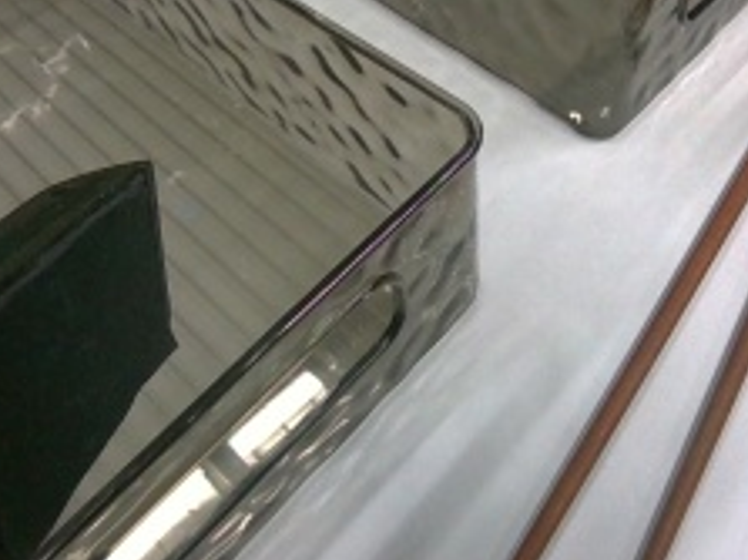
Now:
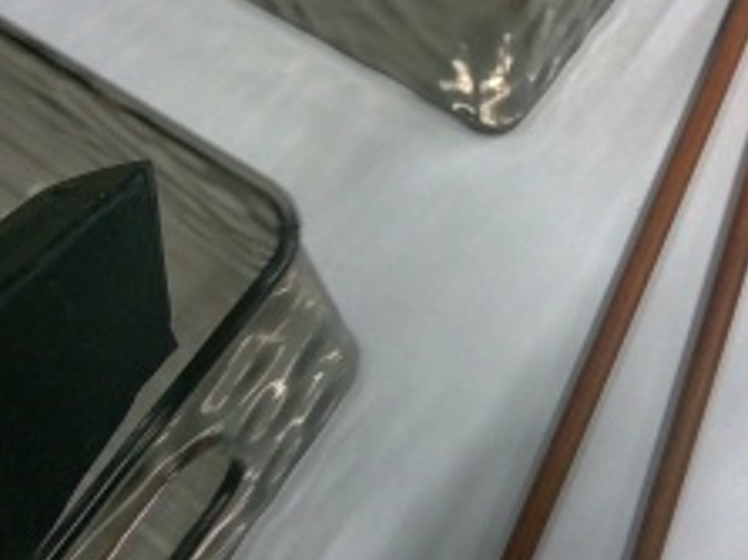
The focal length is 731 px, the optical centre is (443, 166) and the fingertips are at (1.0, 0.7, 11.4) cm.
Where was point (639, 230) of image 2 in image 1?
[710, 219]
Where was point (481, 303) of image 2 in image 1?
[576, 261]
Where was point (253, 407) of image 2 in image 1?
[420, 271]
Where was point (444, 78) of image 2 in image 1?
[564, 86]
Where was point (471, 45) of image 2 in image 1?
[592, 59]
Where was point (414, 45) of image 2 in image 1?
[544, 58]
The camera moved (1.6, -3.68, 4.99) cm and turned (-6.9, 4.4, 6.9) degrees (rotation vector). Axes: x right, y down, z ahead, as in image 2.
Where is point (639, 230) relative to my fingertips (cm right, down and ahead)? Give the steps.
Same point in image 1: (710, 219)
Lens distortion: small
Without the rotation = (710, 219) rotated by (6.9, -4.4, -6.9) degrees = (647, 102)
Disparity in y = 102 - 230 = -128 px
Pixels from centre = 102 - 166 = -64 px
Depth = (focal length * move down - pixels from centre * move ahead) / disparity = (731 * (-3.68) - (-64) * 4.99) / (-128) = (-2690.08 - (-319.36)) / (-128) = -2370.72 / (-128) = 18.5 cm
Right of the camera = (x - centre x) * depth / focal length = (639 - 443) * 18.5 / 731 = 5.0 cm
Down from the camera = (y - centre y) * depth / focal length = (230 - 166) * 18.5 / 731 = 1.6 cm
Offset = (right, down, depth) - fingertips = (5.0, 1.6, 18.5) - (1.0, 0.7, 11.4) = (4.0, 0.9, 7.1) cm
Is that point where the fingertips would close? no
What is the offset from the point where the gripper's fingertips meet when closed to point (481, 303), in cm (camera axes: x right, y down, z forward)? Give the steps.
Same point in image 1: (576, 261)
Lens distortion: small
Without the rotation = (576, 261) rotated by (6.9, -4.4, -6.9) degrees = (523, 159)
Disparity in y = 159 - 303 = -144 px
Pixels from centre = 159 - 166 = -7 px
Depth = (focal length * move down - pixels from centre * move ahead) / disparity = (731 * (-3.68) - (-7) * 4.99) / (-144) = (-2690.08 - (-34.93)) / (-144) = -2655.15 / (-144) = 18.4 cm
Right of the camera = (x - centre x) * depth / focal length = (481 - 443) * 18.4 / 731 = 1.0 cm
Down from the camera = (y - centre y) * depth / focal length = (303 - 166) * 18.4 / 731 = 3.4 cm
Offset = (right, down, depth) - fingertips = (1.0, 3.4, 18.4) - (1.0, 0.7, 11.4) = (0.0, 2.7, 7.0) cm
Is that point where the fingertips would close? no
